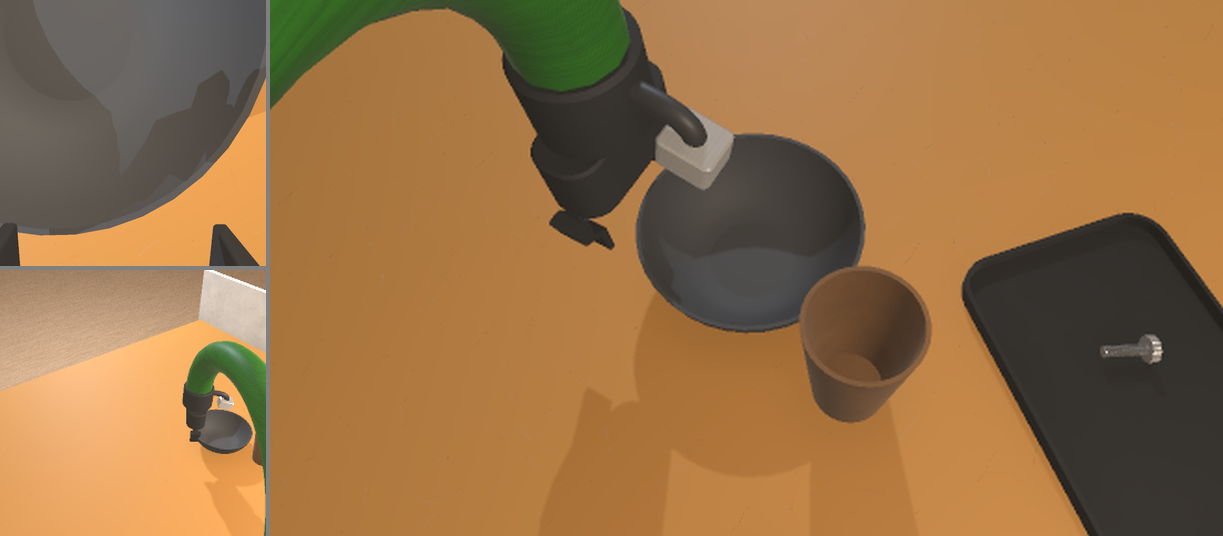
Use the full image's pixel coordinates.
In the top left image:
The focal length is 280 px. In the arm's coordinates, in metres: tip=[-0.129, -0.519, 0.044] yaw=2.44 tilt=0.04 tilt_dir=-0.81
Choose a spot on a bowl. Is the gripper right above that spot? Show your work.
Bowl: at (68, 103)
Going straight down, the gripper lands at: (120, 180)
Offset right in the picture ≈ -0.029 m
Offset up in the picture ≈ 0.046 m
Picture right, in the arm's axes = (cos(yaw), sin(yaw)) = (cos(2.44), sin(2.44)) = (-0.764, 0.645)
Picture up, in the arm's axes = (-sin(yaw), cos(yaw)) = (-0.645, -0.764)
Move = offset right · picture right + offset up · picture up = -0.029 · (-0.764, 0.645) + 0.046 · (-0.645, -0.764) = (-0.008, -0.054) m
Target = tip + move = (-0.129, -0.519) + (-0.008, -0.054) = (-0.137, -0.573) m
Distance to move = √((-0.008)² + (-0.054)²) = 0.055 m
Lined up (within 0.02 m)? 0.055 ≥ 0.02, so no
